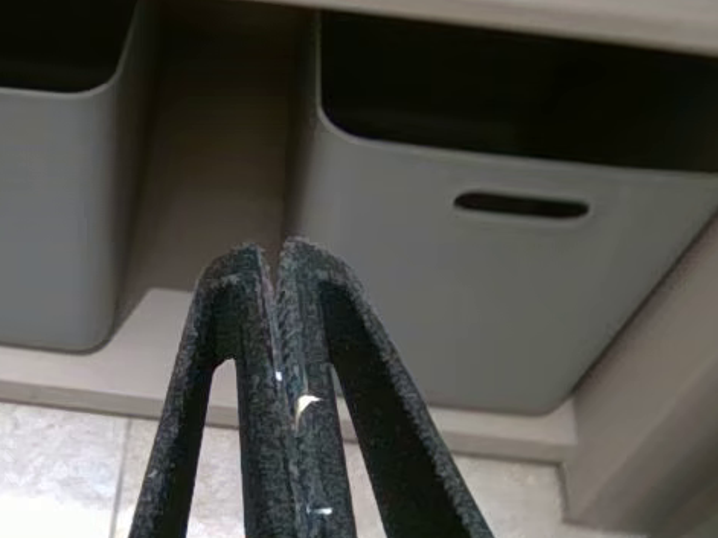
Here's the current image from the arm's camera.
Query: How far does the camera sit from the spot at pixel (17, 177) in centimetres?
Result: 61.0
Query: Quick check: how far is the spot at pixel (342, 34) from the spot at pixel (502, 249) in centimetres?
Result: 28.0
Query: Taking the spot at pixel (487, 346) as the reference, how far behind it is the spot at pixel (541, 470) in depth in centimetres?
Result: 12.7
